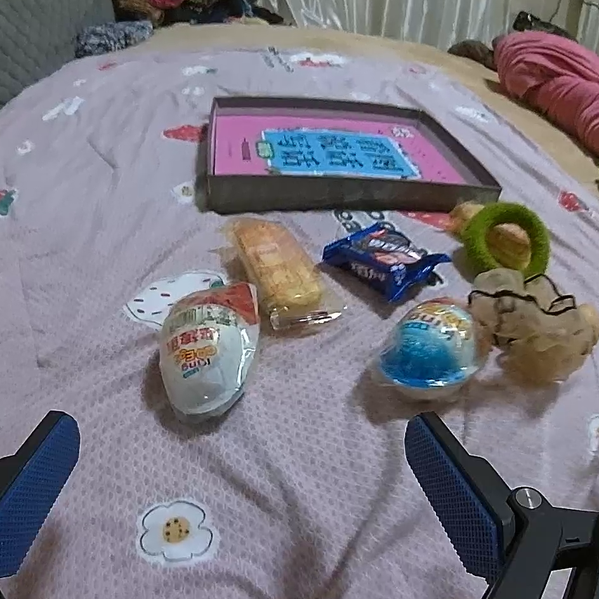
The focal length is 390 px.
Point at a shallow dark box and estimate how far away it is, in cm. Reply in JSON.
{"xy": [468, 192], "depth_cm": 33.6}
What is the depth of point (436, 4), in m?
1.990
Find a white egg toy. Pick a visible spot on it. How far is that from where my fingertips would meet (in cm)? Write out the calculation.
Where the fingertips would meet: pixel (245, 403), depth ≈ 13.1 cm
White egg toy: pixel (208, 353), depth ≈ 17.2 cm
Forward = object depth − fingertip depth = 17.2 − 13.1 = 4.1 cm
Right of the fingertips ≈ -1.6 cm
Down from the fingertips ≈ -1.2 cm
Total distance = √(forward² + right² + down²) = √(4.1² + (-1.6)² + (-1.2)²) = 4.6 cm
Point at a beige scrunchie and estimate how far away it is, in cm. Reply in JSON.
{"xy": [532, 330], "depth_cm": 15.7}
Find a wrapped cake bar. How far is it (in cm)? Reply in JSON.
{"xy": [281, 273], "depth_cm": 23.6}
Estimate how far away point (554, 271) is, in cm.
27.9
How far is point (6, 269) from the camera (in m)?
0.262
